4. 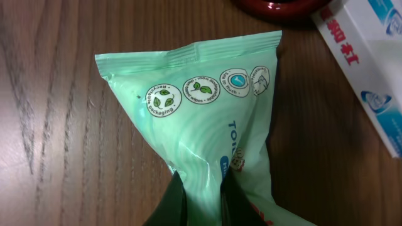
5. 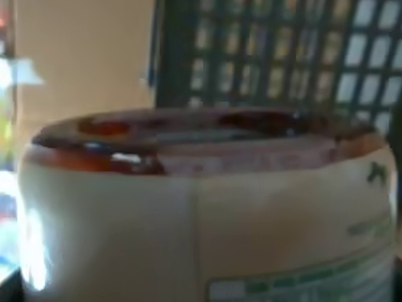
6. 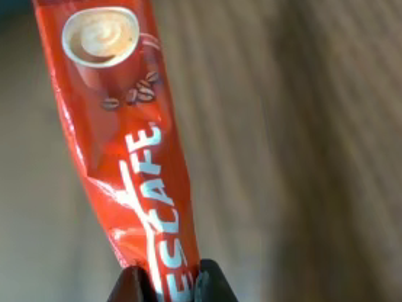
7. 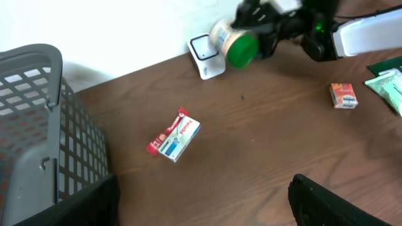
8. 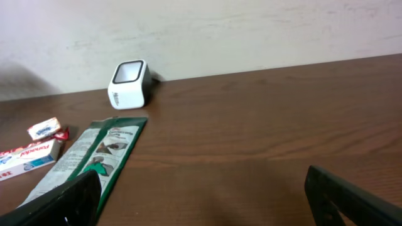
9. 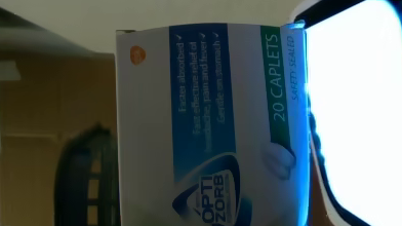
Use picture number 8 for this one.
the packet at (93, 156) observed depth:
351 millimeters
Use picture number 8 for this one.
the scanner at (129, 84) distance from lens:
487 millimeters
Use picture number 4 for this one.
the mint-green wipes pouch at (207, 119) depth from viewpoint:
73 millimeters
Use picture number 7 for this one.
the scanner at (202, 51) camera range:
634 millimeters
